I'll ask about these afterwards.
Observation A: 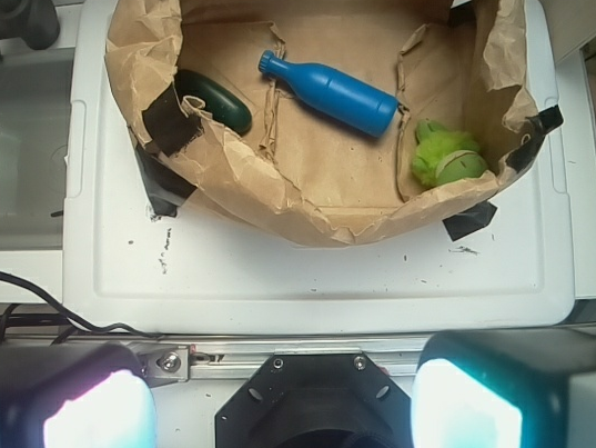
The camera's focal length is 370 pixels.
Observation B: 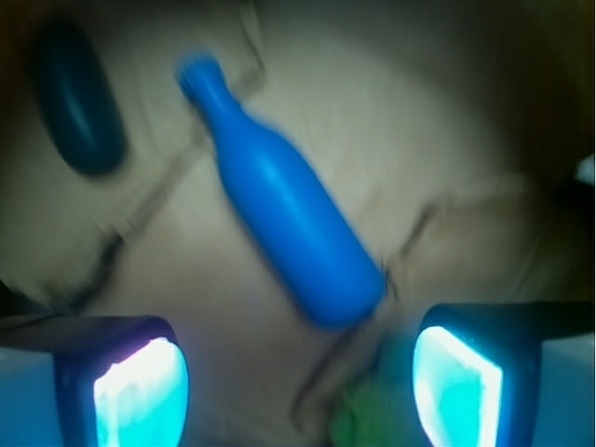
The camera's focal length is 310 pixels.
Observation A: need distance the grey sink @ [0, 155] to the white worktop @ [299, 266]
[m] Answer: 0.359
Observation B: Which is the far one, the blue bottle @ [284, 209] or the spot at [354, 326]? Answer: spot at [354, 326]
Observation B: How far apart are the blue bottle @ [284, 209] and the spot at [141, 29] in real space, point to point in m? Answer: 0.102
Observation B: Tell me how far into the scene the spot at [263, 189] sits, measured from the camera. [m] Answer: 0.107
